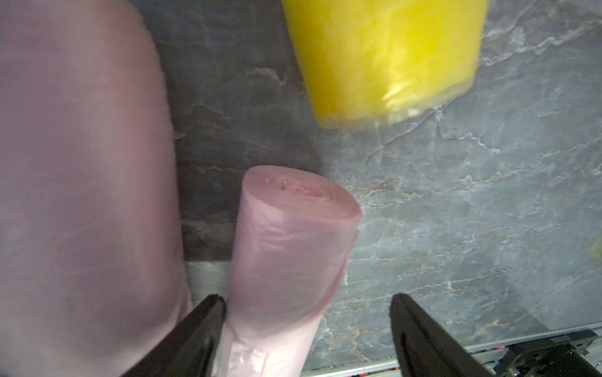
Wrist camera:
Question: Which is the closer of the two, the surface at (546, 104) or the yellow roll near (384, 58)?
Answer: the yellow roll near (384, 58)

Question: What is the distance between the camera and the surface at (520, 182)?
Answer: 5.7 inches

Question: what depth is the surface at (271, 85) at
Answer: 3.4 inches

Question: Estimate the camera's range to the surface at (223, 200).
Answer: 3.9 inches

Question: I want the one farther from the camera, the surface at (267, 125) or the surface at (533, 246).
Answer: the surface at (533, 246)

Question: Find the distance between the surface at (216, 352) and the camera.
Answer: 3.7 inches

